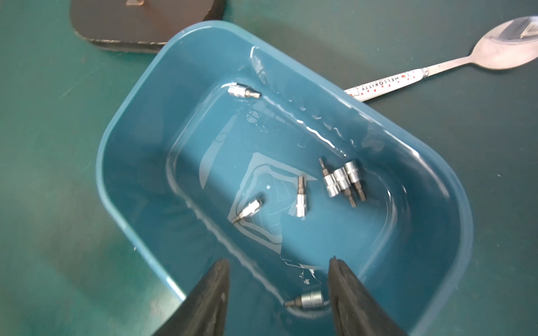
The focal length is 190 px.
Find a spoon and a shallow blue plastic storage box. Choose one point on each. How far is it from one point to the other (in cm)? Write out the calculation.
Spoon: at (490, 54), depth ~ 16.7 cm
Shallow blue plastic storage box: at (199, 149), depth ~ 20.8 cm
Difference across the image ~ 28.5 cm
Depth difference = 20.8 - 16.7 = 4.1 cm
Straight-line distance = sqrt(difference across the image**2 + depth difference**2) = sqrt(28.5**2 + 4.1**2) = 28.8 cm
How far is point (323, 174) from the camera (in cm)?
18.1
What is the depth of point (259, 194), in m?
0.192
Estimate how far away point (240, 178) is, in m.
0.198
